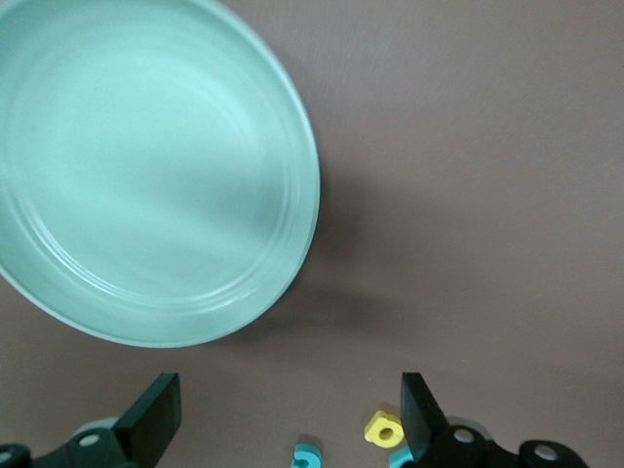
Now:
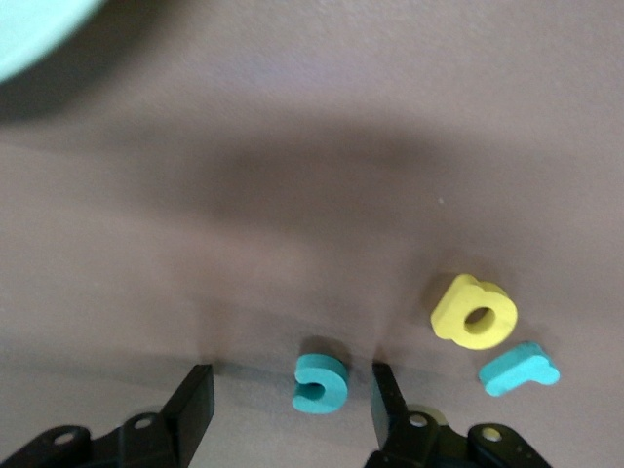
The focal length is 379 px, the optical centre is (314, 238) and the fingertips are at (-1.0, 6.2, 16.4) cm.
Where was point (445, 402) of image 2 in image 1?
out of view
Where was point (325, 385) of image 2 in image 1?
[309, 461]
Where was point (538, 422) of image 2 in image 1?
out of view
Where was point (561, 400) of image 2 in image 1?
out of view
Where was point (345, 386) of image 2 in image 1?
[319, 463]
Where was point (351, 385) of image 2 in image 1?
[322, 462]
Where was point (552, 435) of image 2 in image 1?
out of view
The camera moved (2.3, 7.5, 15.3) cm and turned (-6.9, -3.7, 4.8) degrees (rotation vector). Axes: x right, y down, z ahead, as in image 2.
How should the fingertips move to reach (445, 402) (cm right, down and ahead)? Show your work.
In image 1: out of view, so can't triangulate
Depth by eye: about 15.4 cm
Right of the camera = (x - centre x) * depth / focal length = (445 - 314) * 15.4 / 379 = 5.3 cm
Down from the camera = (y - centre y) * depth / focal length = (402 - 238) * 15.4 / 379 = 6.7 cm
Offset = (right, down, depth) - fingertips = (5.3, 6.7, 15.4) - (-1.0, 6.2, 16.4) = (6.3, 0.5, -1.0) cm
Between the fingers? no
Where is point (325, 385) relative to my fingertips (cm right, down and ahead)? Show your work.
In image 1: (309, 461)
Lens distortion: small
Corrected for the turn = (309, 461) rotated by (6.9, 3.7, -4.8) degrees = (349, 403)
Disparity in x = 349 - 325 = 24 px
Pixels from centre = 349 - 314 = 35 px
Depth = (focal length * move right - pixels from centre * move ahead) / disparity = (379 * 2.3 - 35 * 15.3) / 24 = (871.7 - 535.5) / 24 = 336.2 / 24 = 14.0 cm
Right of the camera = (x - centre x) * depth / focal length = (325 - 314) * 14.0 / 379 = 0.4 cm
Down from the camera = (y - centre y) * depth / focal length = (385 - 238) * 14.0 / 379 = 5.4 cm
Offset = (right, down, depth) - fingertips = (0.4, 5.4, 14.0) - (-1.0, 6.2, 16.4) = (1.4, -0.8, -2.4) cm
Between the fingers? yes
